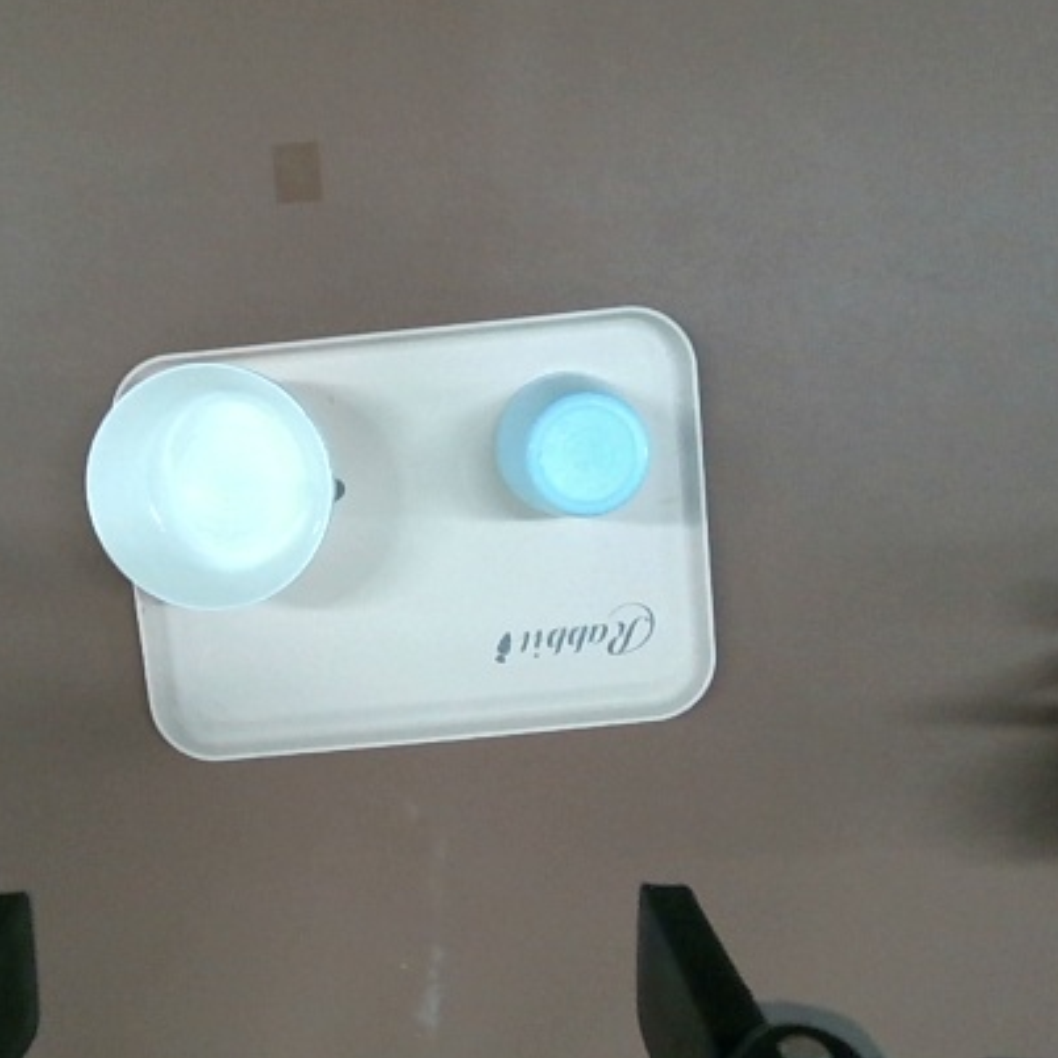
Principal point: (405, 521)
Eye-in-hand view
What is the 3D position of the light blue cup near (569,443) relative to the camera, given as x, y, z in cm with axes x right, y down, z forward?

(7.3, -3.5, 45.5)

